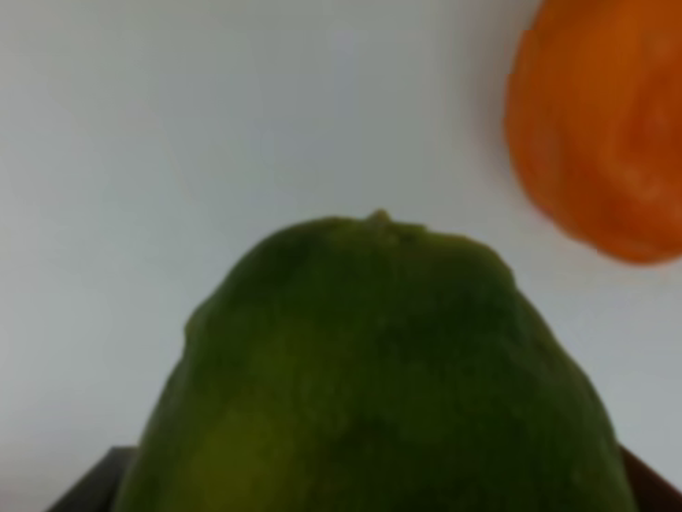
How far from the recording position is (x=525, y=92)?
19.2 cm

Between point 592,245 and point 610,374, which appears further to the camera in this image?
point 610,374

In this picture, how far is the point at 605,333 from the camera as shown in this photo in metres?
0.242

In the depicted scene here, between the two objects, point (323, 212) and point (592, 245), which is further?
point (323, 212)

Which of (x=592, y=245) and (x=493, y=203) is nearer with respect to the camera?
(x=592, y=245)

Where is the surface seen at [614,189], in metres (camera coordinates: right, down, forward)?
(0.059, -0.014, 0.181)

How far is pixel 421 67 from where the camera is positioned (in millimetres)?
227

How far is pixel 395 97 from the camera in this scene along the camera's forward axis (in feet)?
0.750

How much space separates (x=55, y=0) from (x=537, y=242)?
14.7cm

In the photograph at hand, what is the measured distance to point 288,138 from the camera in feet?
0.755

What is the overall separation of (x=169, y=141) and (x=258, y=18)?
0.041m

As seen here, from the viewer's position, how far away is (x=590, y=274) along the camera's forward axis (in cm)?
23.9

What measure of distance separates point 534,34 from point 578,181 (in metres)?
0.036

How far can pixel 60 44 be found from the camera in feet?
0.736

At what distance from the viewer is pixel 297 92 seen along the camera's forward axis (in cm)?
22.8

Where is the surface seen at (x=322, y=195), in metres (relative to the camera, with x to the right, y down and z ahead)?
(-0.005, -0.017, 0.233)

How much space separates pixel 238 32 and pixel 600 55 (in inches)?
3.79

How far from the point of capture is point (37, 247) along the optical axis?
0.771ft

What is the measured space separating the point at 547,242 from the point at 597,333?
31 mm

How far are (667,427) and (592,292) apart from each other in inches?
1.91

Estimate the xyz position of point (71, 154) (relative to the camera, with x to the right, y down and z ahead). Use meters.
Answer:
(-0.075, -0.028, 0.230)
